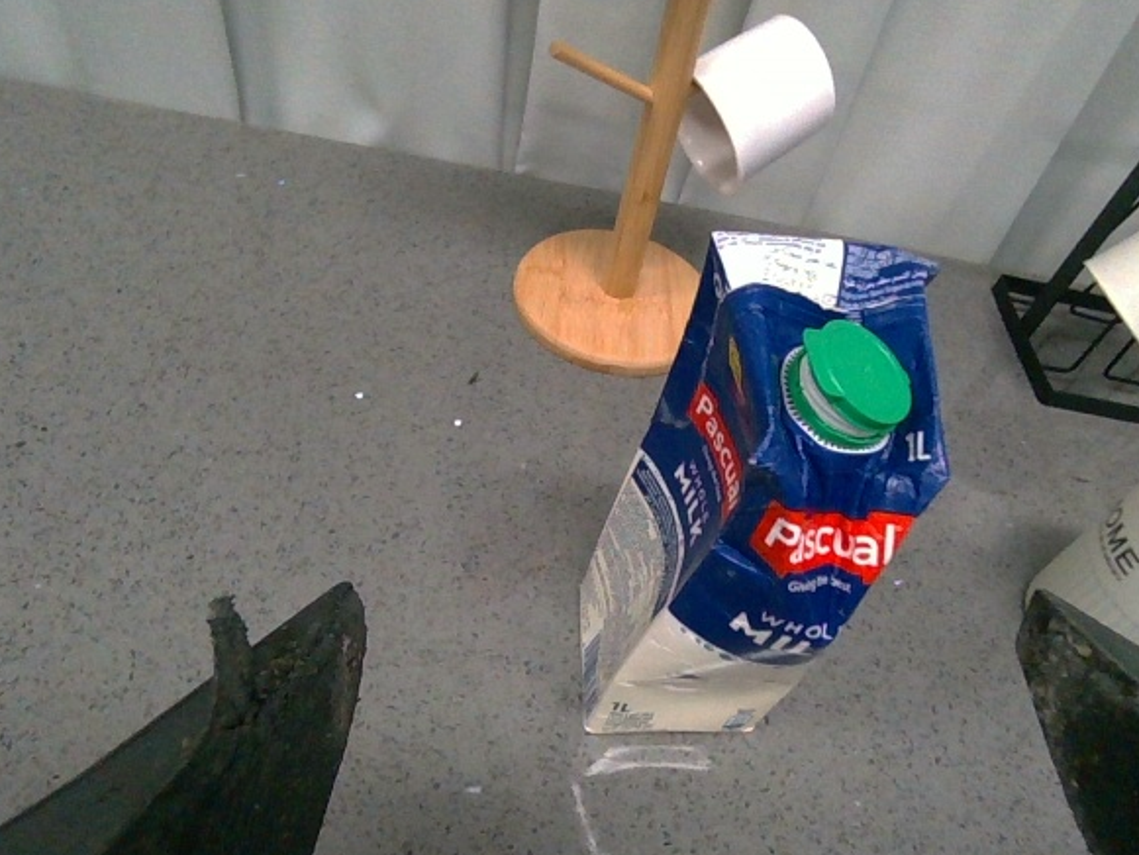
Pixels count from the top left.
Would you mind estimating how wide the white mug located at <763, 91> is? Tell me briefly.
Around 8.7 centimeters across.
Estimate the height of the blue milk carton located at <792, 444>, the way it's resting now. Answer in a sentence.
I'd say 20.3 centimeters.
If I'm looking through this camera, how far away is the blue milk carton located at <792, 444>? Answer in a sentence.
Its depth is about 19.1 centimeters.
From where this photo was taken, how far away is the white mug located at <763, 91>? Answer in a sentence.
Its depth is about 39.6 centimeters.
